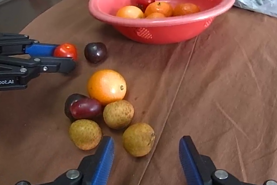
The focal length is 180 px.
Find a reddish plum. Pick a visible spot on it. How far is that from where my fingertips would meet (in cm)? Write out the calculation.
Where the fingertips would meet: pixel (147, 144), depth ≈ 12.9 cm
Reddish plum: pixel (85, 108), depth ≈ 14.7 cm
Forward = object depth - fingertip depth = 14.7 - 12.9 = 1.8 cm
Right of the fingertips ≈ -5.2 cm
Down from the fingertips ≈ -2.5 cm
Total distance = √(forward² + right² + down²) = √(1.8² + (-5.2)² + (-2.5)²) = 6.0 cm
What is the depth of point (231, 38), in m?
0.215
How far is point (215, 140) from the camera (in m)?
0.143
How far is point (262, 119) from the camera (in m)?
0.146
